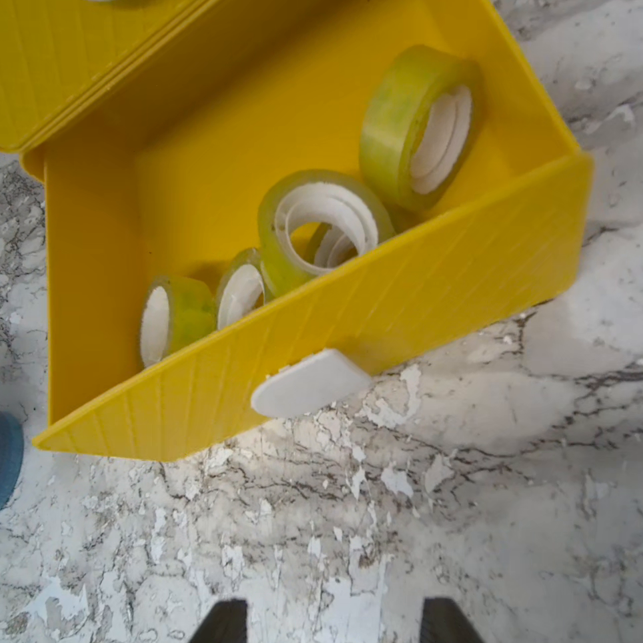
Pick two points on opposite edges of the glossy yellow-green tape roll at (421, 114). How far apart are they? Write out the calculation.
Real size ≈ 4.2 cm
Opposite edges: (367, 108), (470, 147)
Size in the image = √((470 − 367)² + (147 − 108)²) = 110 px
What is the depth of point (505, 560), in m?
0.142
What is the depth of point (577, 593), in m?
0.132
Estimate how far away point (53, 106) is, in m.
0.177
